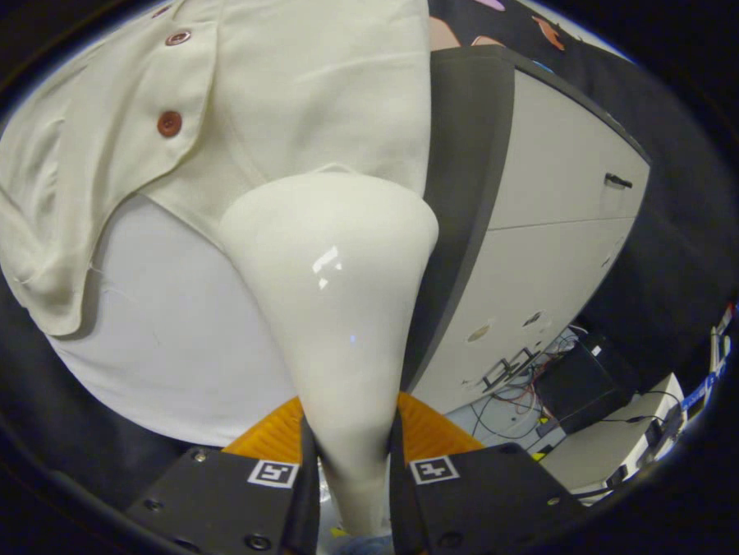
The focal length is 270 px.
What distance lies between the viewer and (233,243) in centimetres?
11.7

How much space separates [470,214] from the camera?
0.17 m

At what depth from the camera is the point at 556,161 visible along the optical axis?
149mm

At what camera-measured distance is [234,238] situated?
0.12m

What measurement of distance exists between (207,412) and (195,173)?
23.3cm

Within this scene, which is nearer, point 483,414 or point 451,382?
point 451,382

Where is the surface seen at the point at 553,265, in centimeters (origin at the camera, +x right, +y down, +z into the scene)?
(21.3, -1.7, 25.8)

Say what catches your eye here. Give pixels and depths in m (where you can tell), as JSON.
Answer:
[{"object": "glossy white garment steamer", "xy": [337, 293], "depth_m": 0.108}, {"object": "white box", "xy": [612, 445]}, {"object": "black box", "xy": [584, 383]}, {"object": "cream shirt", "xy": [309, 79]}]

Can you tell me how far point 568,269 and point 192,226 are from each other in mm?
396

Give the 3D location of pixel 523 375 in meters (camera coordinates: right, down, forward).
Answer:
(0.778, 0.548, 1.103)

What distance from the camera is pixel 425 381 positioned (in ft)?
1.23

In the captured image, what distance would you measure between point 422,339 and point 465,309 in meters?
0.06

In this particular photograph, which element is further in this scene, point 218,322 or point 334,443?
point 218,322

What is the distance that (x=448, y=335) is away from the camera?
0.27 metres

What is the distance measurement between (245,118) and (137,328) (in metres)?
0.16

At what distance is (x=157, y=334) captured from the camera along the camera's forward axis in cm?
13.6

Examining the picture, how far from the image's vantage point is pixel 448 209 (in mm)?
181

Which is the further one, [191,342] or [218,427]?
[218,427]
